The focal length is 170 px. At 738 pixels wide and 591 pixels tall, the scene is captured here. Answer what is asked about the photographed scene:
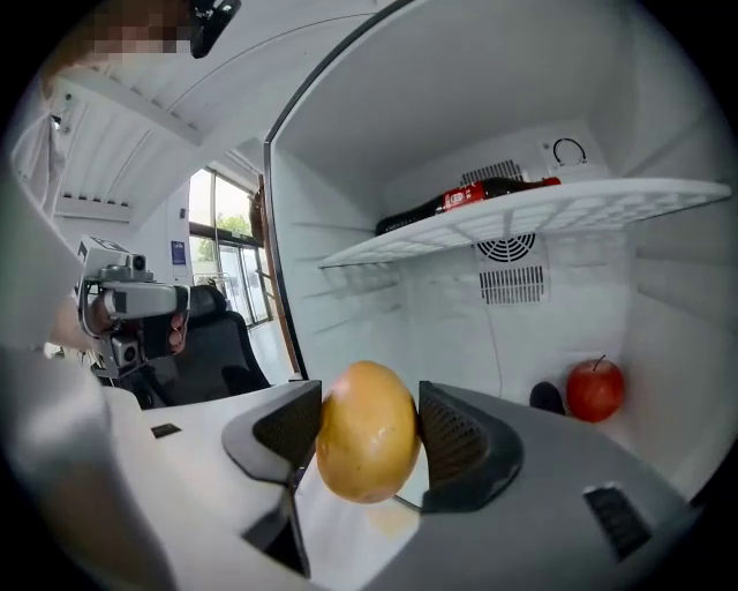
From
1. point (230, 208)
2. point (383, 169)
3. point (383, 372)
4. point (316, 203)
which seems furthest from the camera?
point (230, 208)

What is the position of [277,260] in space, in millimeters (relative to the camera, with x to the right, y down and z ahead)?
(-96, -38, 165)

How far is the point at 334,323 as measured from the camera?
7.99 inches

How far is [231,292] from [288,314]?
17.793 feet

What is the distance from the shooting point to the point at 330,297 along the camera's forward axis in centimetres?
20.1

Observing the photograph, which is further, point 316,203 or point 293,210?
point 316,203

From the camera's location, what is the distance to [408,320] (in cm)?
32.2

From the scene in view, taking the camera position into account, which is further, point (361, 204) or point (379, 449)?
point (361, 204)

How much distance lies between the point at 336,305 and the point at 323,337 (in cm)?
4.1

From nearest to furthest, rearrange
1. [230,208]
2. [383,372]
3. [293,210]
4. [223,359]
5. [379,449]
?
[379,449] → [383,372] → [293,210] → [223,359] → [230,208]

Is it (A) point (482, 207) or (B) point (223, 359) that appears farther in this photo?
(B) point (223, 359)

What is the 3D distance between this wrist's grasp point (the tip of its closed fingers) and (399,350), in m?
0.205

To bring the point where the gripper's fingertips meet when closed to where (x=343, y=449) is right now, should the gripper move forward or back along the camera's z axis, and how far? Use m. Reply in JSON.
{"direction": "back", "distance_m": 0.035}

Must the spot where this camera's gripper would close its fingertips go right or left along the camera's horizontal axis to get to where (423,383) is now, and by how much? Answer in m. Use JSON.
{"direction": "right", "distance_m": 0.036}

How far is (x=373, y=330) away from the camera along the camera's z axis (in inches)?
9.93

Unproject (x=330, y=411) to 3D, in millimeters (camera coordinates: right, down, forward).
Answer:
(-22, 63, 85)

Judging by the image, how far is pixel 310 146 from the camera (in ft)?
0.543

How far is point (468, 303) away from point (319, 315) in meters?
0.217

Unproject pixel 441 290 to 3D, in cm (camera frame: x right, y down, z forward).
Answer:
(11.7, -1.1, 27.6)

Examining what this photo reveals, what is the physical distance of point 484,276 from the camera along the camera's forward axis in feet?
0.744

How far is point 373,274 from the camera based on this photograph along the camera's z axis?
0.852 feet

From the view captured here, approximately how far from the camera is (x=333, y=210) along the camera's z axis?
0.684 ft

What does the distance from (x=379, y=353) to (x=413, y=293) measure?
0.124 metres

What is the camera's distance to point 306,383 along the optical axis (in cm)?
9.0

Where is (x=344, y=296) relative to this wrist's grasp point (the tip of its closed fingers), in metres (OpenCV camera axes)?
(-0.026, -0.054, 0.110)

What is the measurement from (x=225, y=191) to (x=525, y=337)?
649.5 centimetres

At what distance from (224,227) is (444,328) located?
5879mm
